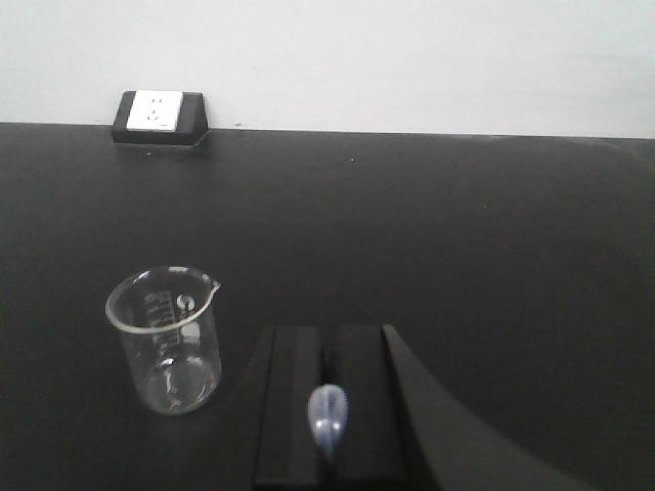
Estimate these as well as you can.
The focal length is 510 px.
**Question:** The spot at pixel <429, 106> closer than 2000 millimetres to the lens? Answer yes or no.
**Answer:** Yes.

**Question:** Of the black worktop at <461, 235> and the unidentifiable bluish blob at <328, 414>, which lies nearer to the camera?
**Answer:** The unidentifiable bluish blob is closest.

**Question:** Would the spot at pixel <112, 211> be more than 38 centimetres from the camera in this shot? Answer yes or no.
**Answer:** Yes.

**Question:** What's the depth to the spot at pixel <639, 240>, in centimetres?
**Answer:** I'd say 60.9 centimetres.

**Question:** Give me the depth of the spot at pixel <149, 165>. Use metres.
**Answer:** 0.799 metres from the camera.

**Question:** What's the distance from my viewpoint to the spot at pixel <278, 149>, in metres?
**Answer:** I'd estimate 0.852 metres.

